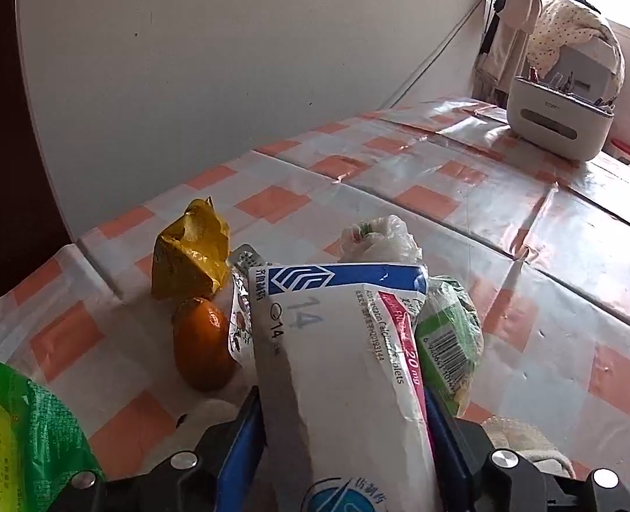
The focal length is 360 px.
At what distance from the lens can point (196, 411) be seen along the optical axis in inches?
5.49

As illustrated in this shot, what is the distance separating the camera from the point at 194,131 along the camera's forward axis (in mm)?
573

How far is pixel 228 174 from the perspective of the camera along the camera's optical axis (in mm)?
397

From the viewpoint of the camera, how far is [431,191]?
370mm

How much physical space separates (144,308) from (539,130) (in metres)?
0.650

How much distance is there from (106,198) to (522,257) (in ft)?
1.871

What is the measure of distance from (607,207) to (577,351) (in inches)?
12.84

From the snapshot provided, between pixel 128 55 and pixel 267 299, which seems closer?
pixel 267 299

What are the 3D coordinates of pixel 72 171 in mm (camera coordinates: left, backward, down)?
(362, -434, -137)

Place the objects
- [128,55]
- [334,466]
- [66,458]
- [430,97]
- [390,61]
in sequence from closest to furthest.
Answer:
[334,466]
[66,458]
[128,55]
[390,61]
[430,97]

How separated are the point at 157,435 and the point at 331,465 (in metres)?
0.126

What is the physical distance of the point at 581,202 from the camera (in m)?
0.384

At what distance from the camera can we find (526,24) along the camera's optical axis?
102.9 cm

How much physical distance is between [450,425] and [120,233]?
1.066 feet

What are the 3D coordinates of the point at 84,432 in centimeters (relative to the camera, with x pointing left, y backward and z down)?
(13.5, -15.4, 9.4)

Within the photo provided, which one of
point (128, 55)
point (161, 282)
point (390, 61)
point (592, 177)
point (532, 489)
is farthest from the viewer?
point (390, 61)

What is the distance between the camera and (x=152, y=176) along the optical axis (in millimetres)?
551

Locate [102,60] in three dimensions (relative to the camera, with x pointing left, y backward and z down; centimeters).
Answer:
(30.7, -38.8, -29.0)

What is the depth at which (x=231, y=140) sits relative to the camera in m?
0.640

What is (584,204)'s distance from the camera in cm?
38.1

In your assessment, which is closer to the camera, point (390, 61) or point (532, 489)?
point (532, 489)

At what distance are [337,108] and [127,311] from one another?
2.380 ft

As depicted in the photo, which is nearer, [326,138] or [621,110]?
[326,138]
